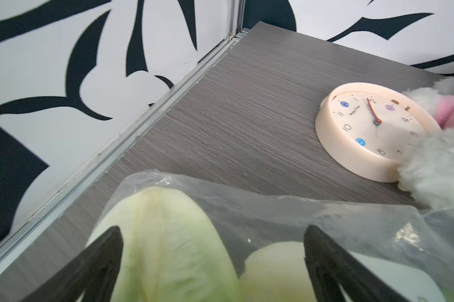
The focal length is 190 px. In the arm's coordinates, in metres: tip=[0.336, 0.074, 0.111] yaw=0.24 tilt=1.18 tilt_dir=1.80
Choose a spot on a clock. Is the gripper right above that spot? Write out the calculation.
Clock: at (370, 121)
Going straight down, the gripper lands at: (207, 265)
Error right in the picture: about 0.194 m
Error up in the picture: about 0.131 m
Picture right, in the arm's axes = (cos(yaw), sin(yaw)) = (cos(0.24), sin(0.24)) = (0.971, 0.238)
Picture up, in the arm's axes = (-sin(yaw), cos(yaw)) = (-0.238, 0.971)
Move = error right * picture right + error up * picture up = 0.194 * (0.971, 0.238) + 0.131 * (-0.238, 0.971) = (0.157, 0.173) m
Goal = tip + move = (0.336, 0.074) + (0.157, 0.173) = (0.493, 0.247) m
Distance to move = sqrt(0.157^2 + 0.173^2) = 0.234 m
Lined up (within 0.02 m)? 0.234 >= 0.02, so no
